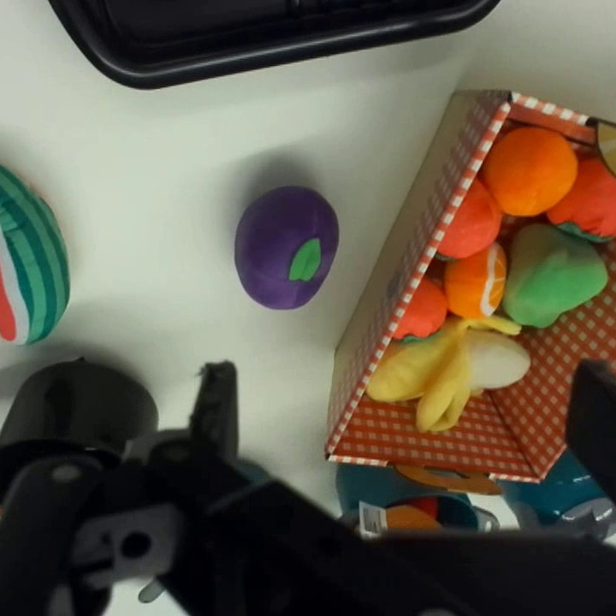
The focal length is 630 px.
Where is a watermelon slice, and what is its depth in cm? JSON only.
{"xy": [16, 248], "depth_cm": 37.2}
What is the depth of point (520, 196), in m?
0.396
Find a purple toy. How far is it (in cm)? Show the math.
Pixel: (281, 248)
Edges: (282, 310), (290, 185)
Apparent size = √((290 − 282)² + (310 − 185)²) = 125 px
Real size ≈ 8.0 cm
Depth = focal length × real size ÷ apparent size = 630 × 8.0 ÷ 125 = 40.3 cm
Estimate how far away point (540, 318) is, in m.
0.456
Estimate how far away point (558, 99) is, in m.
0.417
